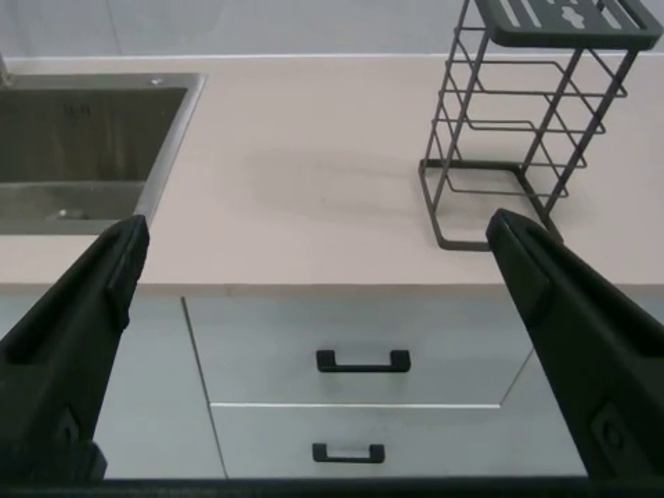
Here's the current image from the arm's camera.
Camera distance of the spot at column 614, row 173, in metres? The camera is 0.553 metres from the spot at column 614, row 173.
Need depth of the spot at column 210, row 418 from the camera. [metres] The depth is 0.556 metres.
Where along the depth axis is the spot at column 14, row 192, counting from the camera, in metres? Roughly 0.713 metres.
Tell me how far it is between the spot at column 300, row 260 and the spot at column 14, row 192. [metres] Around 0.599 metres, point to point.
